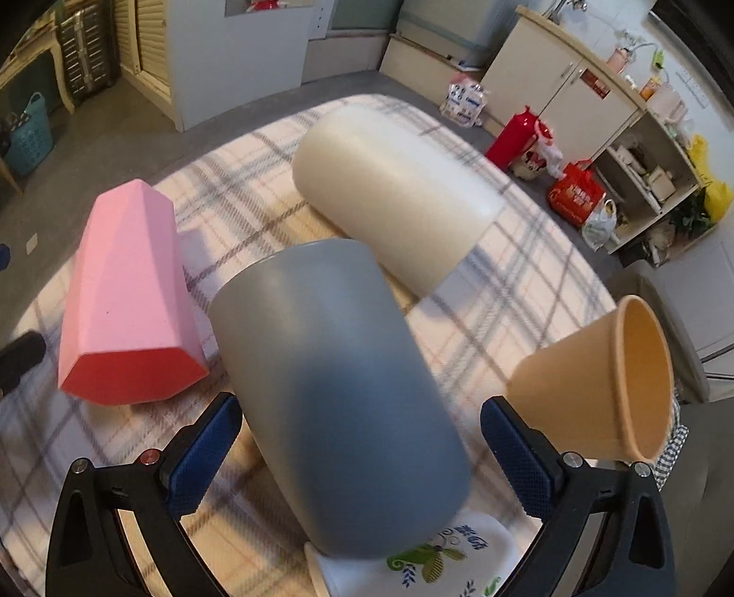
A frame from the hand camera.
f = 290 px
Q1. Where along the depth axis is the cream cup near <397, 193>, counting from the camera? Give it in cm. Round it.
A1. 12 cm

Q2. Where along the depth axis is the tan cup near <600, 378>, counting from the camera? Give it in cm. Round it.
A2. 9 cm

Q3. Where along the depth axis is the spot at <579, 256>, counting from the camera? Give it in cm. Round it.
A3. 24 cm

Q4. Where along the depth axis is the grey cup near <335, 392>, counting from the camera? Give it in cm. Round it.
A4. 7 cm

Q5. Where along the depth axis is the spot at <532, 116>, counting from the camera? Give it in cm. Round it.
A5. 90 cm

Q6. Where along the depth axis is the pink faceted cup near <127, 297>, counting from the camera? Give it in cm. Round it.
A6. 7 cm

Q7. Which is at a greater distance from the camera, the spot at <568, 386> or the spot at <179, 199>?
A7. the spot at <179, 199>

Q8. What's the z-distance of the spot at <415, 372> from the camera? Give it in cm. Round it.
A8. 9 cm

